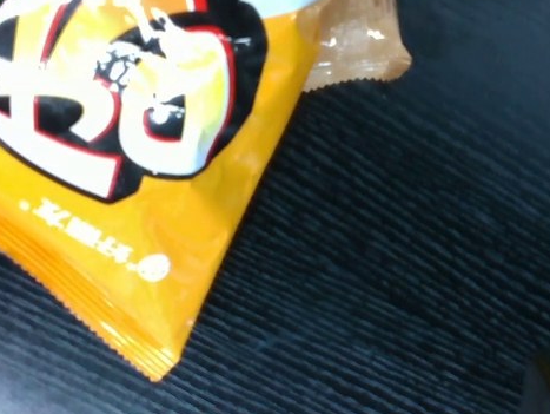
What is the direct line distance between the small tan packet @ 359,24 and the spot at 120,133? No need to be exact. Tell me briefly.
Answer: Approximately 103 mm.
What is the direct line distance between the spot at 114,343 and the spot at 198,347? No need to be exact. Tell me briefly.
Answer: Approximately 41 mm.
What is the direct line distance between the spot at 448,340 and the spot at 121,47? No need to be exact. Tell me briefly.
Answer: Approximately 164 mm.
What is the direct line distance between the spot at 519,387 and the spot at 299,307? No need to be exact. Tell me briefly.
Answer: Approximately 89 mm.
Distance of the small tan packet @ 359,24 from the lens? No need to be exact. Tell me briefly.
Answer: Roughly 254 mm from the viewpoint.
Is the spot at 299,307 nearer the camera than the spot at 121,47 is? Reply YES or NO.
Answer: NO
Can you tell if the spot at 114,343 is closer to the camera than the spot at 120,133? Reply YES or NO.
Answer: NO
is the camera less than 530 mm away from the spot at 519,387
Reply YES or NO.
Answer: YES
